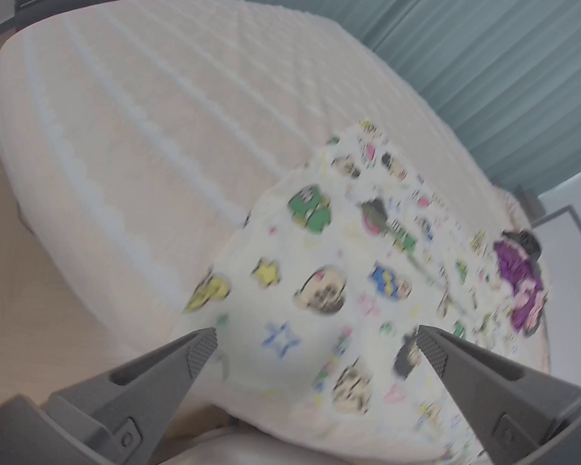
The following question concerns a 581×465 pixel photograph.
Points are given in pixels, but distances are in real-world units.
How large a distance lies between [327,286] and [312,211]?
0.07 m

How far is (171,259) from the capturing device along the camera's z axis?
0.471 feet

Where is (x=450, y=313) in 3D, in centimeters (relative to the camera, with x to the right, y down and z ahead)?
(23.0, 12.1, 24.9)

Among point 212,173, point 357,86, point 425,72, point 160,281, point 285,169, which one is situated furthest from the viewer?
point 425,72

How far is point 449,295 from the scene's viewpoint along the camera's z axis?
0.27 m

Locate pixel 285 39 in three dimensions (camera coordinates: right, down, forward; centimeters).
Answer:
(-2.6, -48.2, 42.2)

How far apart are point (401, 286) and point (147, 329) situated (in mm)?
239

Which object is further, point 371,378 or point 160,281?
point 371,378

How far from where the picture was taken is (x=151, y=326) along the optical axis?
127 mm

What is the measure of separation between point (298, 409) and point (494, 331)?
0.44m

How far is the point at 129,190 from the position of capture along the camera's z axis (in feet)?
0.48

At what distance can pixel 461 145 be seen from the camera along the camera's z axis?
0.92 meters

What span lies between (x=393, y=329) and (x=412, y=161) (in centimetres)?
38.5

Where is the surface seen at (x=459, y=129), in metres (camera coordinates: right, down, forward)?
(1.173, -0.728, 1.134)

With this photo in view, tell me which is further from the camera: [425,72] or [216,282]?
[425,72]

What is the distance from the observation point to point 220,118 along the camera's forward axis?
218 millimetres

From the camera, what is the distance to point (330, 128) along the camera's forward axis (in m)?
0.31

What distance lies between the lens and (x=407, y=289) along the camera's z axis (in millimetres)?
221

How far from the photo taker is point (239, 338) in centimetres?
14.3

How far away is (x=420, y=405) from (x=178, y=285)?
0.27 m

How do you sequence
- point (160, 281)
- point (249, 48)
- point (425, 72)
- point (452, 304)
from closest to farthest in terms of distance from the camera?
point (160, 281) < point (452, 304) < point (249, 48) < point (425, 72)

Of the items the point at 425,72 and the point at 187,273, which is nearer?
the point at 187,273

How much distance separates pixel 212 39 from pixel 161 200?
33.9 cm
